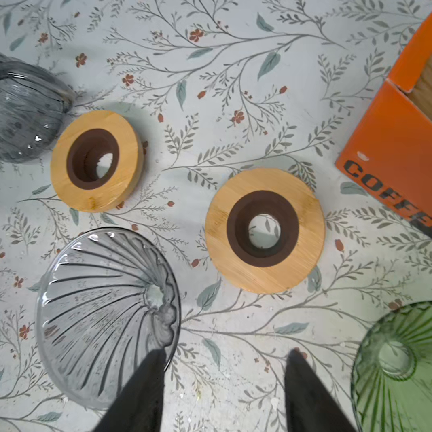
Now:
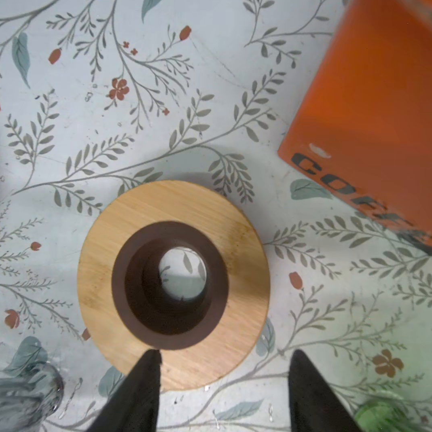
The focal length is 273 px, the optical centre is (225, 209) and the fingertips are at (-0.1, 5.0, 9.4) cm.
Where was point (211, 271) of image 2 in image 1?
[285, 227]
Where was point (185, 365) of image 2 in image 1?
[266, 278]
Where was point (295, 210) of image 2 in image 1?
[342, 200]
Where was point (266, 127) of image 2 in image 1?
[328, 148]
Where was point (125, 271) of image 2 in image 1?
[235, 218]
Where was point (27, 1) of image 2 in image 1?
[190, 63]
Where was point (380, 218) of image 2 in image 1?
[398, 207]
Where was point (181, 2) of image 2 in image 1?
[282, 73]
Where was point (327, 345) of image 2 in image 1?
[356, 291]
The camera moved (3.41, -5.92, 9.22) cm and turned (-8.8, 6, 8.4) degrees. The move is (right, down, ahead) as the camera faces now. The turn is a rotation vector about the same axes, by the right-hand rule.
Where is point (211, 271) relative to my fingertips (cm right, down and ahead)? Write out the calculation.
Match in image 1: (285, 227)
Lens distortion: small
Corrected for the turn = (285, 227) rotated by (8.8, -6, -8.4) degrees = (255, 178)
Disparity in y = 178 − 271 = -93 px
Pixels from centre = 178 − 209 = -31 px
Depth = (focal length × move down − pixels from centre × move ahead) ÷ disparity = (273 × (-5.92) − (-31) × 9.22) ÷ (-93) = (-1616.16 − (-285.82)) ÷ (-93) = -1330.34 ÷ (-93) = 14.3 cm
Right of the camera ≈ -0.7 cm
Down from the camera ≈ 3.1 cm
Offset = (right, down, depth) − fingertips = (-0.7, 3.1, 14.3) − (-0.1, 5.0, 9.4) = (-0.6, -1.9, 4.9) cm
Is that point where the fingertips would close? no
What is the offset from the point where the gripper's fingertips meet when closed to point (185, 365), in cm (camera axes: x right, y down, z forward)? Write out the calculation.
Match in image 1: (266, 278)
Lens distortion: small
Corrected for the turn = (266, 278) rotated by (8.8, -6, -8.4) degrees = (243, 230)
Disparity in y = 230 − 365 = -135 px
Pixels from centre = 230 − 209 = 21 px
Depth = (focal length × move down − pixels from centre × move ahead) ÷ disparity = (273 × (-5.92) − 21 × 9.22) ÷ (-135) = (-1616.16 − 193.62) ÷ (-135) = -1809.78 ÷ (-135) = 13.4 cm
Right of the camera ≈ -1.9 cm
Down from the camera ≈ 7.2 cm
Offset = (right, down, depth) − fingertips = (-1.9, 7.2, 13.4) − (-0.1, 5.0, 9.4) = (-1.8, 2.2, 4.0) cm
Is that point where the fingertips would close? no
